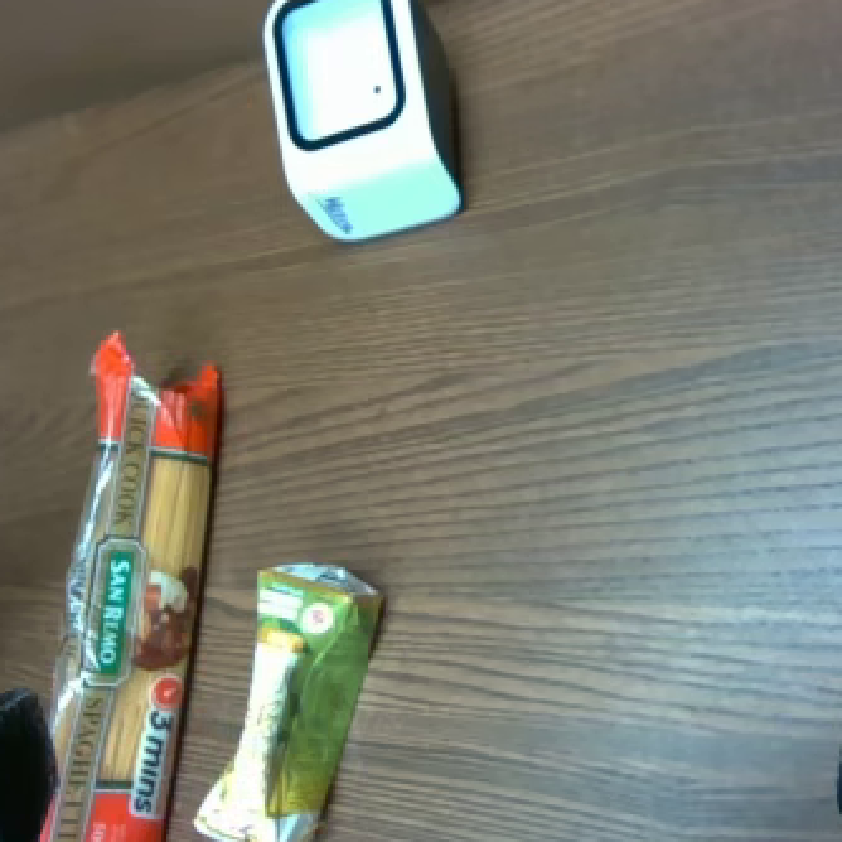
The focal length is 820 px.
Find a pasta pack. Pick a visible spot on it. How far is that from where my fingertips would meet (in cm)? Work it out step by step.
Where the fingertips would meet: pixel (439, 738), depth ≈ 9.5 cm
Pasta pack: pixel (142, 525), depth ≈ 45.3 cm
Ahead = object depth − fingertip depth = 45.3 − 9.5 = 35.8 cm
Right of the fingertips ≈ -16.6 cm
Down from the fingertips ≈ 1.4 cm
Distance = √(ahead² + right² + down²) = √(35.8² + (-16.6)² + 1.4²) = 39.5 cm
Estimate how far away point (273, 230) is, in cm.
53.1
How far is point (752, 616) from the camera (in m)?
0.354
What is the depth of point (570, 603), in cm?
38.8
